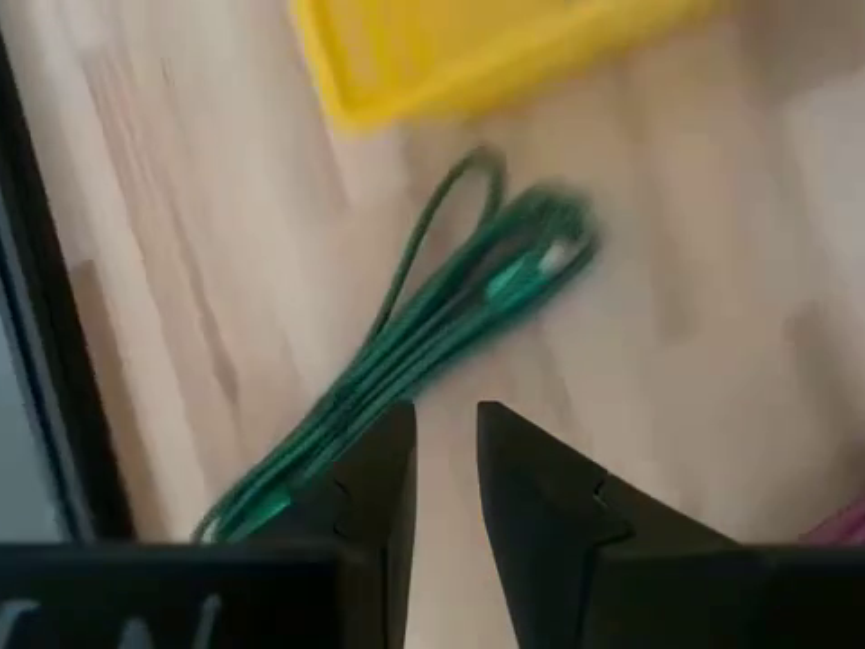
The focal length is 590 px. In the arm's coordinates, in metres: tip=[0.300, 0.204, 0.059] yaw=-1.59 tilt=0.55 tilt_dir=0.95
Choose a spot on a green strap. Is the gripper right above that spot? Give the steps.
Green strap: pixel (427, 343)
Spot straight below the gripper: (540, 384)
Offset right in the picture ~ -0.032 m
Offset up in the picture ~ 0.012 m
Picture right, in the arm's axes = (cos(yaw), sin(yaw)) = (cos(-1.59), sin(-1.59)) = (-0.019, -1.000)
Picture up, in the arm's axes = (-sin(yaw), cos(yaw)) = (1.000, -0.019)
Move = offset right * picture right + offset up * picture up = -0.032 * (-0.019, -1.000) + 0.012 * (1.000, -0.019) = (0.013, 0.032) m
Target = tip + move = (0.300, 0.204) + (0.013, 0.032) = (0.313, 0.236) m
Distance to move = sqrt(0.013**2 + 0.032**2) = 0.035 m
Lined up (within 0.02 m)? 0.035 >= 0.02, so no
